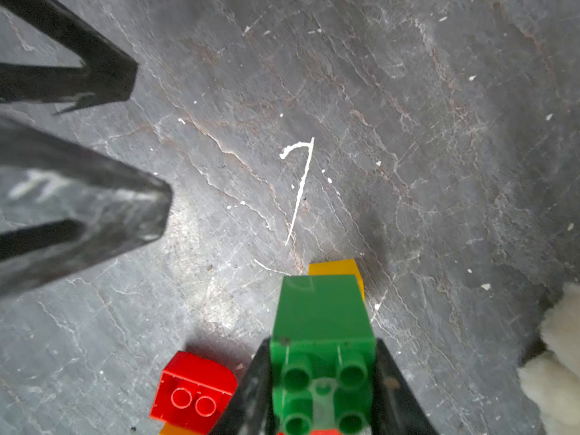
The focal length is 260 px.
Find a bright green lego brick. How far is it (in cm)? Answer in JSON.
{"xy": [321, 336], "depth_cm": 7.8}
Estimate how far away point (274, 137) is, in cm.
16.9
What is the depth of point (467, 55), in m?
0.166
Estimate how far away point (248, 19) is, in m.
0.161
